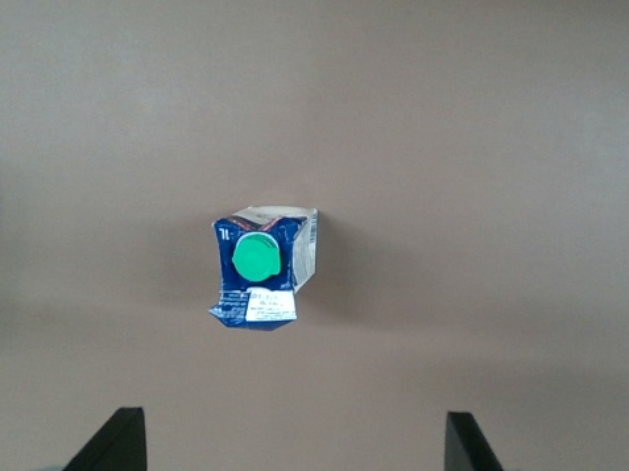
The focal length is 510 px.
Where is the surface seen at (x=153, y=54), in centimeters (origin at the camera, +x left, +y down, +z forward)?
(16.7, -18.8, 53.5)

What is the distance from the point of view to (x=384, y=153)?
20.88 inches

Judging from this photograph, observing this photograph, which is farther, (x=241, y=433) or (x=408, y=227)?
(x=241, y=433)

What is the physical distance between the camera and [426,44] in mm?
516

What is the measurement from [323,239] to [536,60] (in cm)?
28.5

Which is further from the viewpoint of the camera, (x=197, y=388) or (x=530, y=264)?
(x=197, y=388)

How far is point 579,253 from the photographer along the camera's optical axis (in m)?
0.528

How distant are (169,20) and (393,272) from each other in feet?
1.151

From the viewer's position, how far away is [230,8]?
525 millimetres

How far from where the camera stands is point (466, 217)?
0.532 metres

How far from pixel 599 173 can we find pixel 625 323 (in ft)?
0.542

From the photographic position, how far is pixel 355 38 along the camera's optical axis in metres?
0.520

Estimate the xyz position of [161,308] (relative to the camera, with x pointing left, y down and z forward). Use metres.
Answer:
(0.167, 0.079, 0.565)

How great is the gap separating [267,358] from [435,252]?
21.7 cm

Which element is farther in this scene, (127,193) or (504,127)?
(127,193)

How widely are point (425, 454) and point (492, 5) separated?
48.3 centimetres

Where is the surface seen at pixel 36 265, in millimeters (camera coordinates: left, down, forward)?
(305, 33, 569)

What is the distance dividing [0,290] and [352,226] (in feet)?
1.299

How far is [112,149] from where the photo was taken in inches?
21.60

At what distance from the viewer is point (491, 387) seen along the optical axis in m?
0.549

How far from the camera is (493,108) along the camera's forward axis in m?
0.518
